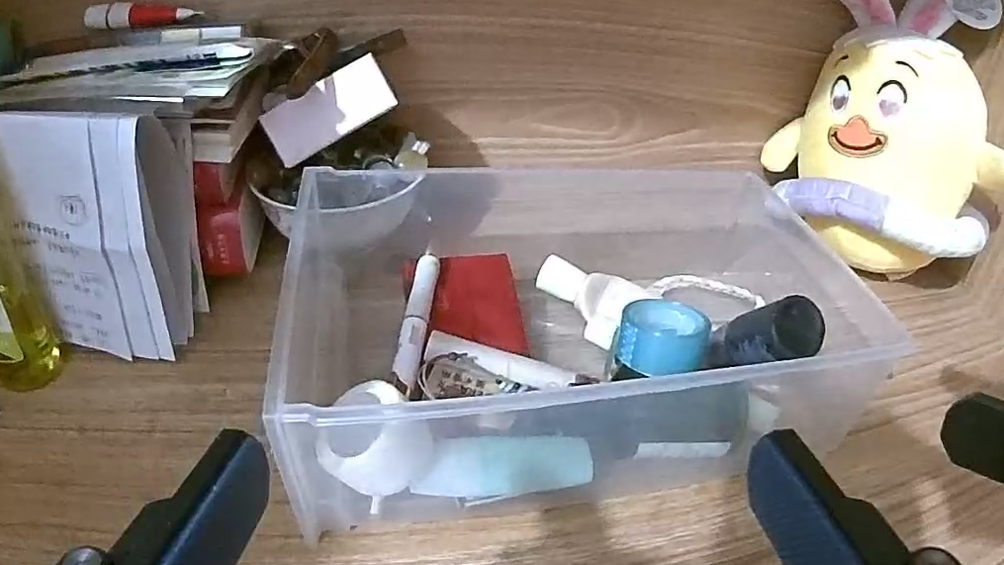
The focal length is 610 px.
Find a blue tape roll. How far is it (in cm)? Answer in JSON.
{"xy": [664, 333], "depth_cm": 23.9}
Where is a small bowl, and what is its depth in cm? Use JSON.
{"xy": [350, 219], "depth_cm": 31.0}
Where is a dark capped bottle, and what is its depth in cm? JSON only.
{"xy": [773, 329], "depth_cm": 21.3}
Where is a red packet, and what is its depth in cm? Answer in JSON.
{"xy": [476, 294], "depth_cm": 30.2}
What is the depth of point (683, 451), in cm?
22.6
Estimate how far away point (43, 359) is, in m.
0.247
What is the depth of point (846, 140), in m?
0.362
